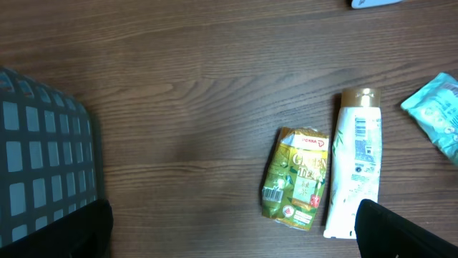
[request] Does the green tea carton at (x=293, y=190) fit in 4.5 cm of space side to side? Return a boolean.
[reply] False
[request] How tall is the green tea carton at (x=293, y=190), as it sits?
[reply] It stands 5.3 cm high.
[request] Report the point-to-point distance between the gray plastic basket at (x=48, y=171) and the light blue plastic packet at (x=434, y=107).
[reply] It's about 48.5 cm.
